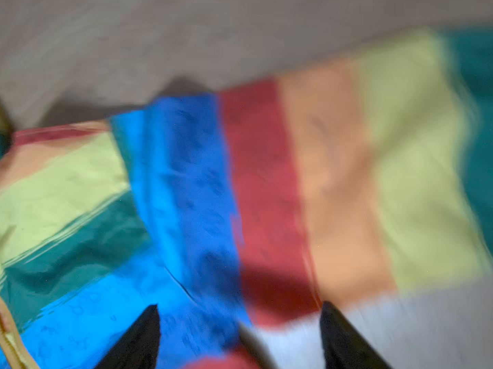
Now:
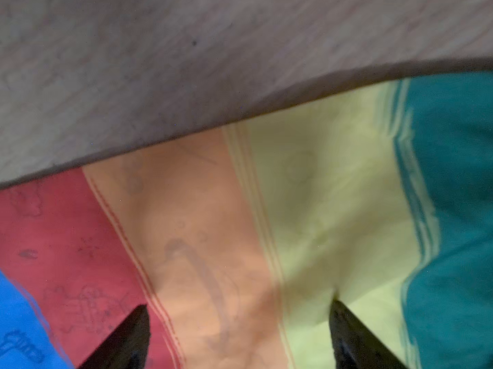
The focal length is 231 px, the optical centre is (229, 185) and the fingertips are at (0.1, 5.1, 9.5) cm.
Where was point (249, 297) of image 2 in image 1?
[353, 157]
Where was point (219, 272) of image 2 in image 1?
[336, 140]
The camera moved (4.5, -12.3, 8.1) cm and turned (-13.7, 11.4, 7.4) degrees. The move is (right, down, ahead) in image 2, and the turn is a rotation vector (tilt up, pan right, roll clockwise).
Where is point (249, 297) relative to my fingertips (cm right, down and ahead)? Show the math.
In image 1: (353, 157)
Lens distortion: small
Without the rotation = (353, 157) rotated by (13.7, -11.4, -7.4) degrees = (297, 90)
Shift in y = 90 - 297 = -207 px
Pixels from centre = 90 - 185 = -95 px
Depth = (focal length * move down - pixels from centre * move ahead) / shift = (231 * (-12.3) - (-95) * 8.1) / (-207) = (-2841.3 - (-769.5)) / (-207) = -2071.8 / (-207) = 10.0 cm
Right of the camera ≈ 0.8 cm
Down from the camera ≈ 4.5 cm
From the fingertips = (right, down, depth) - fingertips = (0.8, 4.5, 10.0) - (0.1, 5.1, 9.5) = (0.7, -0.6, 0.5) cm
Between the fingers? maybe
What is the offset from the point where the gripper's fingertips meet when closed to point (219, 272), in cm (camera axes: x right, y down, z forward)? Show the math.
In image 1: (336, 140)
Lens distortion: small
Without the rotation = (336, 140) rotated by (13.7, -11.4, -7.4) degrees = (280, 73)
Shift in y = 73 - 272 = -199 px
Pixels from centre = 73 - 185 = -112 px
Depth = (focal length * move down - pixels from centre * move ahead) / shift = (231 * (-12.3) - (-112) * 8.1) / (-199) = (-2841.3 - (-907.2)) / (-199) = -1934.1 / (-199) = 9.7 cm
Right of the camera ≈ -0.4 cm
Down from the camera ≈ 3.4 cm
From the fingertips = (right, down, depth) - fingertips = (-0.4, 3.4, 9.7) - (0.1, 5.1, 9.5) = (-0.5, -1.7, 0.2) cm
Between the fingers? maybe
